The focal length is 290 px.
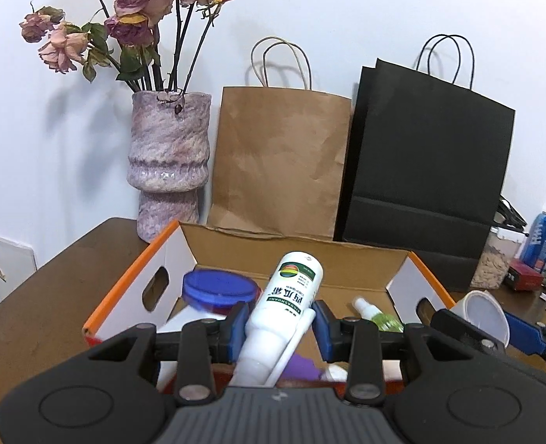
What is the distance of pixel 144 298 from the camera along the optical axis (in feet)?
0.87

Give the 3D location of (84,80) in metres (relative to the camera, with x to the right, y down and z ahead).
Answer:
(-0.395, -0.301, 0.463)

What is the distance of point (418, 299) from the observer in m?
0.32

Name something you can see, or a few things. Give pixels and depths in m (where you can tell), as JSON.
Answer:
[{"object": "black paper bag", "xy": [427, 159], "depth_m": 0.364}, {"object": "small green spray bottle", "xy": [376, 315]}, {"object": "tape roll", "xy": [482, 315], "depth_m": 0.143}, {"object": "open orange cardboard box", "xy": [127, 287], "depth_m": 0.228}, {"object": "white bottle", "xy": [283, 307], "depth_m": 0.137}, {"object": "brown paper bag", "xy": [279, 163], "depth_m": 0.426}]

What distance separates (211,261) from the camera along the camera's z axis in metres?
0.39

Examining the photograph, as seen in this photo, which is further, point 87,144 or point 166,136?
point 87,144

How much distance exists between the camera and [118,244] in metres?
0.43

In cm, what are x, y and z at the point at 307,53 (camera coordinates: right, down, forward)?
(5.5, -28.2, 42.6)

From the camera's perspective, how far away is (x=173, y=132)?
371 millimetres

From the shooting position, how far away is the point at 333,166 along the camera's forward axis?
1.378 ft

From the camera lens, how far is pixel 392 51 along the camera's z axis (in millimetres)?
408

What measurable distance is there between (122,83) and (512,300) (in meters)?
0.85

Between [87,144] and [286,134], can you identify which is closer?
[286,134]

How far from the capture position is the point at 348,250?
376 millimetres

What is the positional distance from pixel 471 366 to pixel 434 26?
22.06 inches

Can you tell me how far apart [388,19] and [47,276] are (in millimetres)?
668

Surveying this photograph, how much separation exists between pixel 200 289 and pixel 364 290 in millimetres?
256

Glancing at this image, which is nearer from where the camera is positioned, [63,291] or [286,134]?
[63,291]
